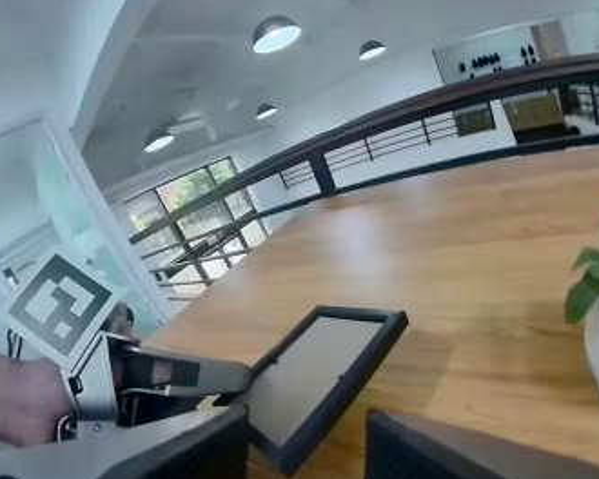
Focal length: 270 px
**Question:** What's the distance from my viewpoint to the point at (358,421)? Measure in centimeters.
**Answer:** 18.7 centimeters

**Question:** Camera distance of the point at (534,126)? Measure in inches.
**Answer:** 156.5 inches

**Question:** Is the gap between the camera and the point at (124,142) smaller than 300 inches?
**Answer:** yes

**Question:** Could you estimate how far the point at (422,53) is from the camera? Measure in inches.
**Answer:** 183.3 inches

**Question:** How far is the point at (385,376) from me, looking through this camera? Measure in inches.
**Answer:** 8.6 inches

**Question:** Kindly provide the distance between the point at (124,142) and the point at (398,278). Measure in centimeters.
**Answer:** 522.4 centimeters

